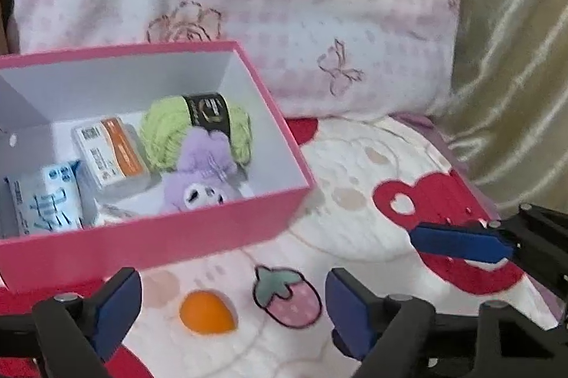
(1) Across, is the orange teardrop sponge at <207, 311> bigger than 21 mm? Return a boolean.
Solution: true
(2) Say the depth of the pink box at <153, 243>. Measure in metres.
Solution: It's 0.371 m away.
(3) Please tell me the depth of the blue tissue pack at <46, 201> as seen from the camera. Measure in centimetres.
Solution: Maybe 40.3 cm.
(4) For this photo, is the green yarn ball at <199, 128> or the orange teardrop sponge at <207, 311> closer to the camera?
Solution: It looks like the orange teardrop sponge is nearer.
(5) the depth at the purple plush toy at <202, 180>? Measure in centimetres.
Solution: Roughly 43.0 cm from the viewpoint.
